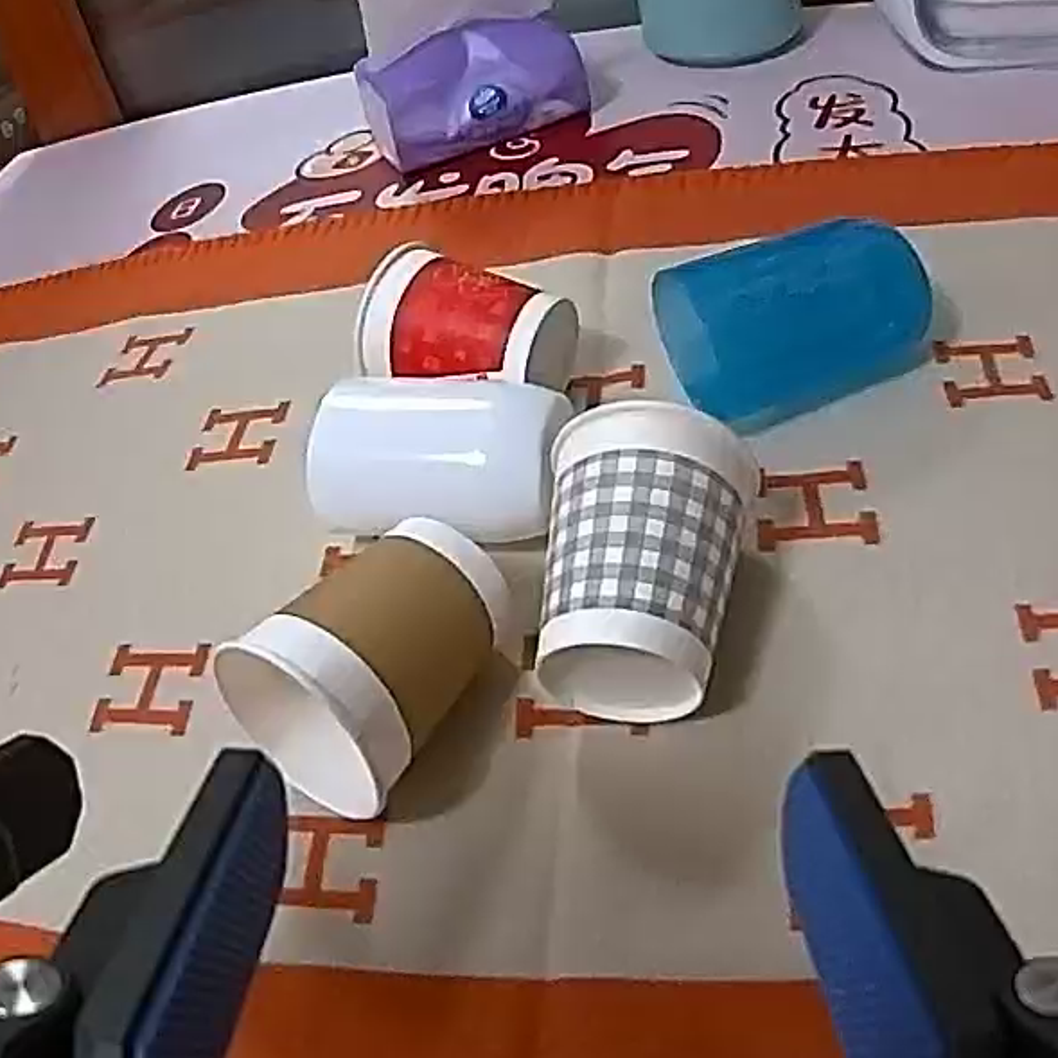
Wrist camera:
Taking the red cup located at column 435, row 315 as the fixed target, in which direction, right or left, must the white cup located at column 654, row 485 travel within the frame?
1: right 2: left
Answer:
2
Looking at the frame, which way is the red cup located at column 435, row 315 from the white cup located at column 654, row 485, up or down?
1: down 2: up
Answer:
2
Does the white cup located at column 654, row 485 come in wider than 4 cm?
1: Yes 2: No
Answer:
1
